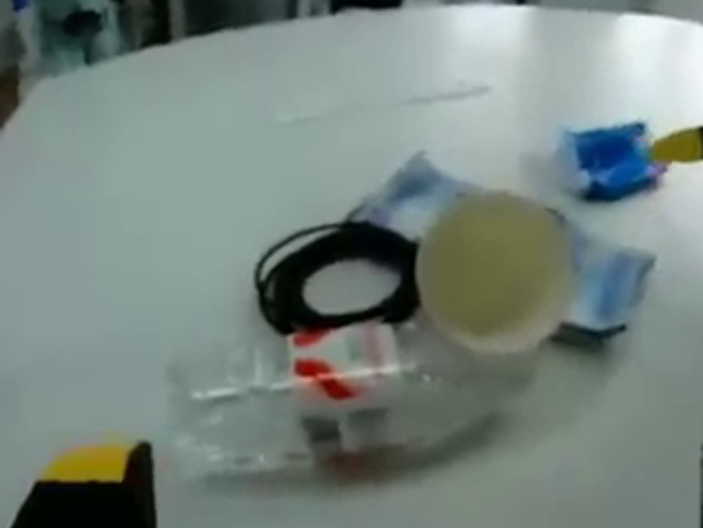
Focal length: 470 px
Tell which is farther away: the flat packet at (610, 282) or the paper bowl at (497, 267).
flat packet

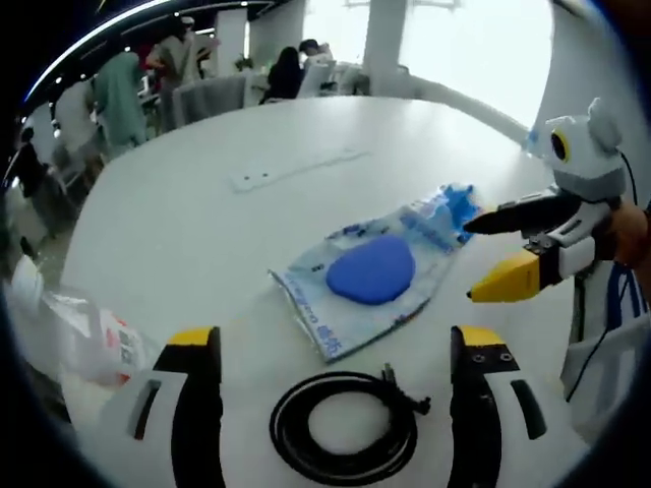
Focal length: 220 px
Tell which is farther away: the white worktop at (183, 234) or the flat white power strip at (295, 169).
flat white power strip

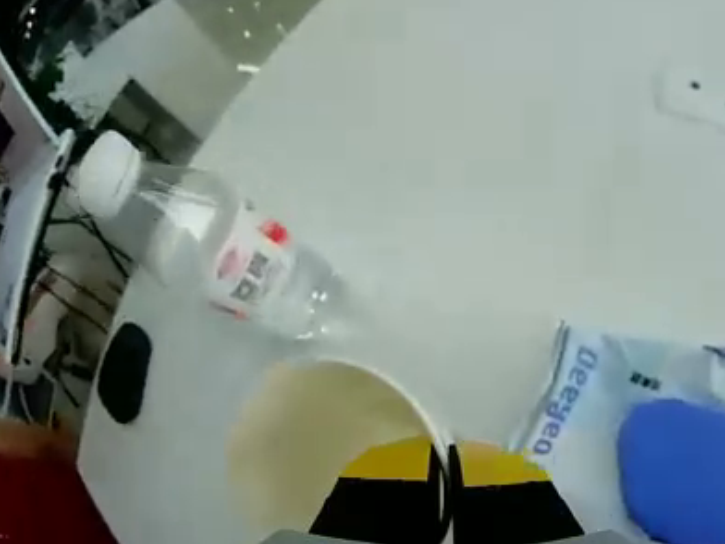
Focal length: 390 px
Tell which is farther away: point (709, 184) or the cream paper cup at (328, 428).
point (709, 184)

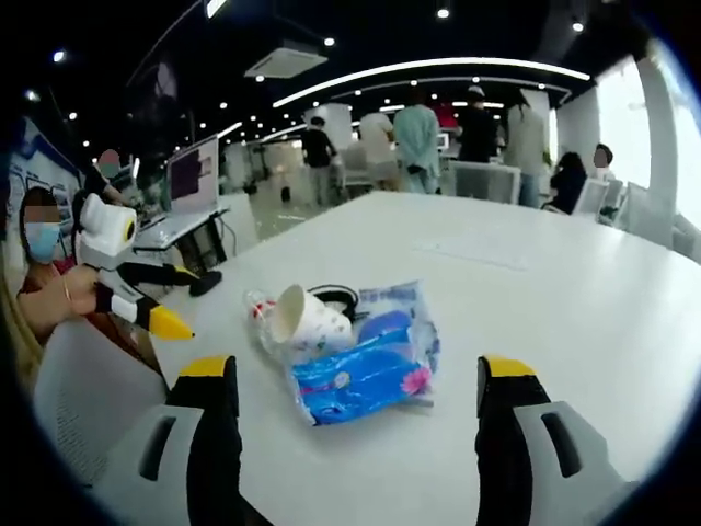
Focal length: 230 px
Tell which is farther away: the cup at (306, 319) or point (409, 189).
point (409, 189)

